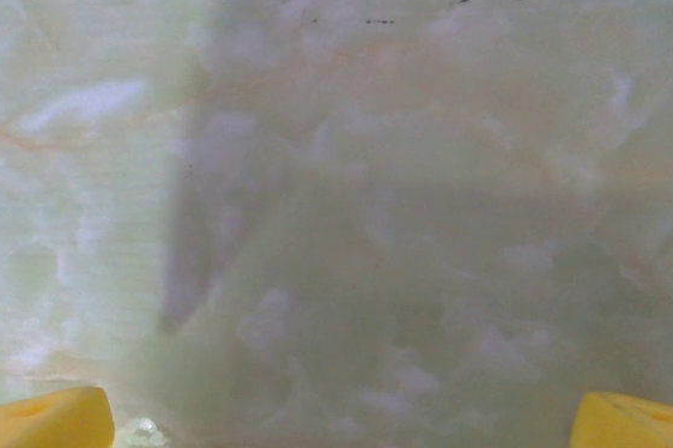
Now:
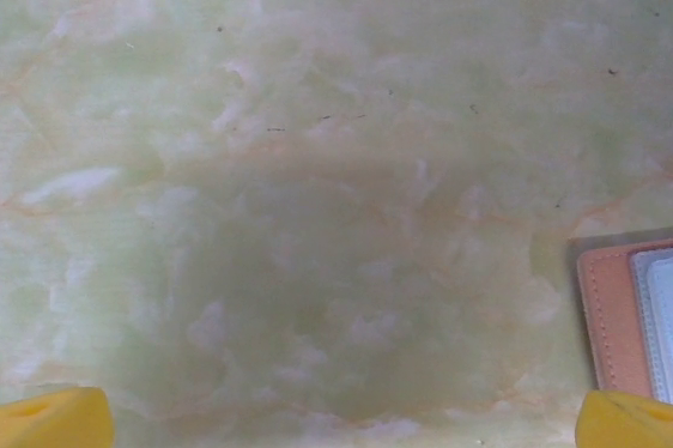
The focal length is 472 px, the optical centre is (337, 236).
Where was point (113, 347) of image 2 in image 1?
[138, 340]
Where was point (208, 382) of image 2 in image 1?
[266, 401]
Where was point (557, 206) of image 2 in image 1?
out of view
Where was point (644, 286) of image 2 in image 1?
out of view
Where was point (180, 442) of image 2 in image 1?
out of view
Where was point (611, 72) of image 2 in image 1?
out of view
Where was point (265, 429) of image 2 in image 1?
out of view
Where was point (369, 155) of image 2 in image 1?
[532, 66]
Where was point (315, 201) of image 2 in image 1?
[437, 142]
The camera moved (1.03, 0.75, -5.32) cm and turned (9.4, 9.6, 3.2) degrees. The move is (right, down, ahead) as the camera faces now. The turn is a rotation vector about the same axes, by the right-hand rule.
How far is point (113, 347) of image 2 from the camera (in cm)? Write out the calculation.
Match in image 1: (138, 340)
Lens distortion: small
With the camera's turn undone = (138, 340) rotated by (-9.4, -9.6, -3.2) degrees = (31, 455)
Shift in y = 455 − 347 = 108 px
Pixels from centre = 455 − 236 = 219 px
Depth = (focal length × move down − pixels from centre × move ahead) ÷ shift = (472 × 0.75 − 219 × (-5.32)) ÷ 108 = (354 − (-1165.08)) ÷ 108 = 1519.08 ÷ 108 = 14.1 cm
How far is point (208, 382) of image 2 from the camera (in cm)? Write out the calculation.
Match in image 1: (266, 401)
Lens distortion: small
With the camera's turn undone = (266, 401) rotated by (-9.4, -9.6, -3.2) degrees = (186, 510)
Shift in y = 510 − 382 = 128 px
Pixels from centre = 510 − 236 = 274 px
Depth = (focal length × move down − pixels from centre × move ahead) ÷ shift = (472 × 0.75 − 274 × (-5.32)) ÷ 128 = (354 − (-1457.68)) ÷ 128 = 1811.68 ÷ 128 = 14.2 cm
